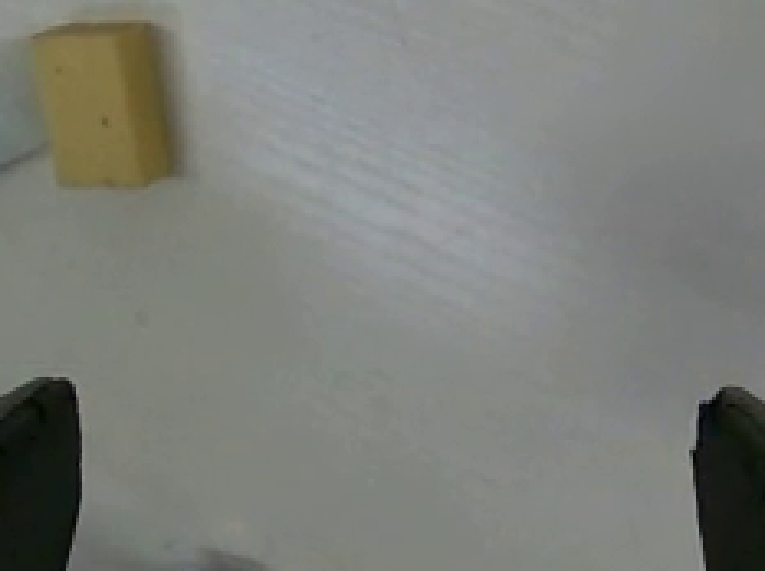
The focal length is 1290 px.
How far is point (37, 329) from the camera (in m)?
0.302
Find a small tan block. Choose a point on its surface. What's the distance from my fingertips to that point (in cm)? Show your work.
Where the fingertips would meet: at (382, 412), depth ~ 14.9 cm
Small tan block: at (100, 77), depth ~ 25.7 cm
Forward = object depth - fingertip depth = 25.7 - 14.9 = 10.8 cm
Right of the fingertips ~ -6.0 cm
Down from the fingertips ~ -5.3 cm
Total distance = sqrt(forward**2 + right**2 + down**2) = sqrt(10.8**2 + (-6.0)**2 + (-5.3)**2) = 13.4 cm
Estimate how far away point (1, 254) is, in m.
0.297
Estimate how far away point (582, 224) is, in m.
0.248
